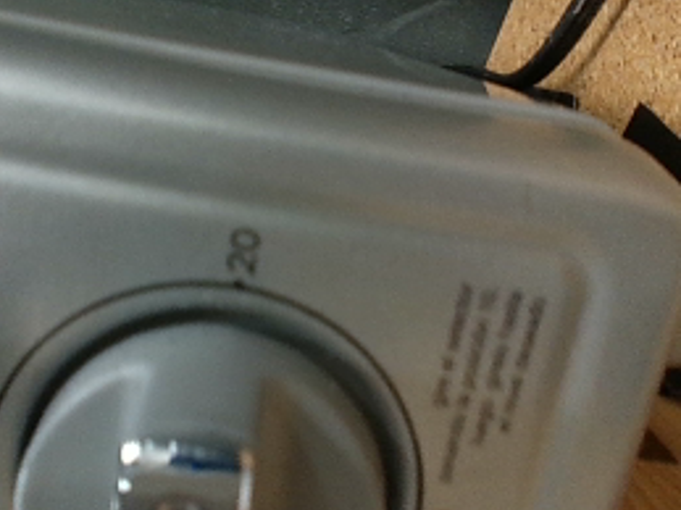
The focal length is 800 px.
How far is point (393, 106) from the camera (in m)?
0.08
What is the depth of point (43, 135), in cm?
7.0
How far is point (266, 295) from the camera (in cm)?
7.4
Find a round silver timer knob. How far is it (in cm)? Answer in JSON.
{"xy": [198, 440], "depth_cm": 6.4}
